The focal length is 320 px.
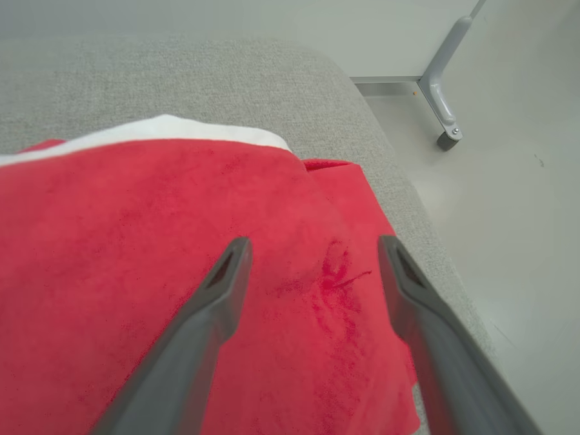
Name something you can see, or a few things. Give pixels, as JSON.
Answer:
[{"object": "garment", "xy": [82, 279]}, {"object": "pale floor", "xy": [566, 246]}]

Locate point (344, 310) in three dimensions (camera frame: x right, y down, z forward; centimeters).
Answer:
(2.8, 4.8, 16.1)

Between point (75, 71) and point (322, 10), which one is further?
point (322, 10)

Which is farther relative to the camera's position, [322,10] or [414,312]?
[322,10]

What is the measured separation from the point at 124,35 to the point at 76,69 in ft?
0.200

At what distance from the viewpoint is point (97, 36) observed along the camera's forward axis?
0.271 m

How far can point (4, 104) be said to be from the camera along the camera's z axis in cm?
21.3

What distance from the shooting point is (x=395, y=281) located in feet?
0.280

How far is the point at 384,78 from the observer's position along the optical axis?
804 millimetres

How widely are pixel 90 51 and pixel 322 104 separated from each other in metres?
0.196

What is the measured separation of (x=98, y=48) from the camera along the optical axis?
263mm

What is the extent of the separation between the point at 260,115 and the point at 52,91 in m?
0.149

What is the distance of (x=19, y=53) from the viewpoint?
0.791 feet

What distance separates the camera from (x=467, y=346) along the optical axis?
6.5 centimetres

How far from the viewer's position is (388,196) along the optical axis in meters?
0.250

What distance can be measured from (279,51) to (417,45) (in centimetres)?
59.3

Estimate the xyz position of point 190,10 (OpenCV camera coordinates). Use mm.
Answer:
(-168, -351, 542)

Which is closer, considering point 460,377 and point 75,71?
point 460,377
